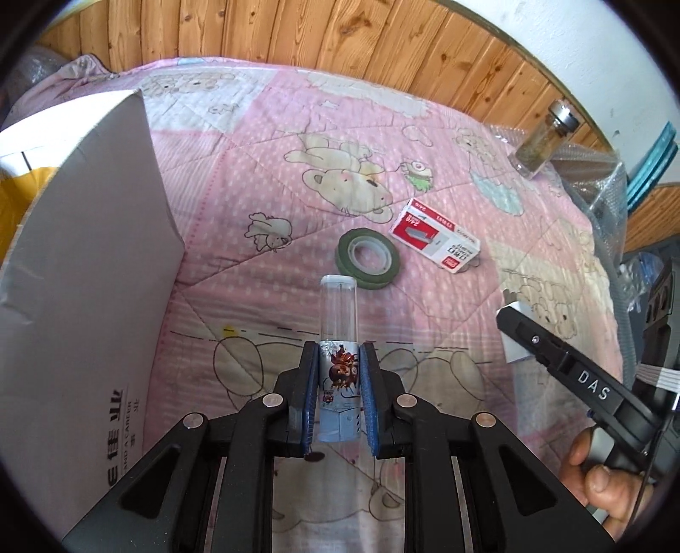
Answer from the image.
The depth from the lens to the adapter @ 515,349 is 15.6 centimeters.
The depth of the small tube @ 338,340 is 11.8 centimeters.
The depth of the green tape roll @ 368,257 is 19.1 centimeters.
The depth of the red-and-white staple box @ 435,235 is 19.2 centimeters.
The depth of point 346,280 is 13.3 centimeters.
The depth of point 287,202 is 20.1 centimeters.
